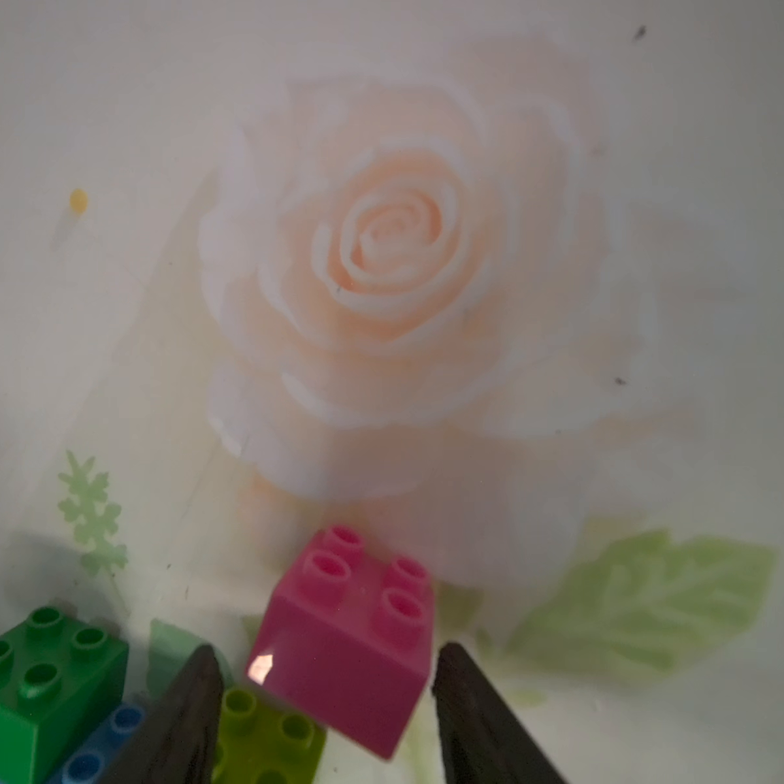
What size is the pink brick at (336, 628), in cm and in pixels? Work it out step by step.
True size ≈ 3.2 cm
Edges: (271, 596), (428, 674)
Apparent size = sqrt((428 - 271)^2 + (674 - 596)^2) = 175 px
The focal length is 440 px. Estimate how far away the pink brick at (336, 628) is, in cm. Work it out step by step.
Depth = focal length * true size / apparent size = 440 * 3.2 / 175 = 8.0 cm
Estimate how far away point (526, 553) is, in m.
0.102
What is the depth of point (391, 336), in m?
0.105
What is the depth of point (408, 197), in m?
0.101
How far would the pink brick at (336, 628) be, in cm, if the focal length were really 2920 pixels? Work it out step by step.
Depth = focal length * true size / apparent size = 2920 * 3.2 / 175 = 53.4 cm
